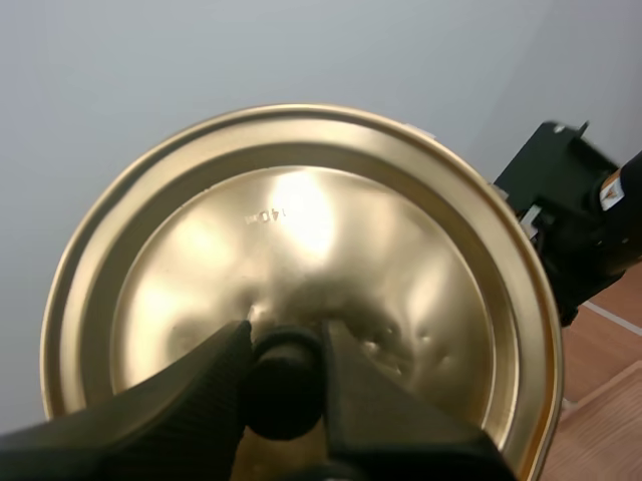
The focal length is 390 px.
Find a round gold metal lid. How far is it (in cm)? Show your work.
Location: (279, 214)
Endpoints: (69, 244), (553, 308)
Apparent size = √((553 - 69)² + (308 - 244)²) = 488 px
Actual size ≈ 15.9 cm
Depth = focal length × actual size / apparent size = 390 × 15.9 / 488 = 12.7 cm
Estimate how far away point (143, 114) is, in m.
0.355
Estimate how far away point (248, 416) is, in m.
0.106
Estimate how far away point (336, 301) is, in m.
0.136
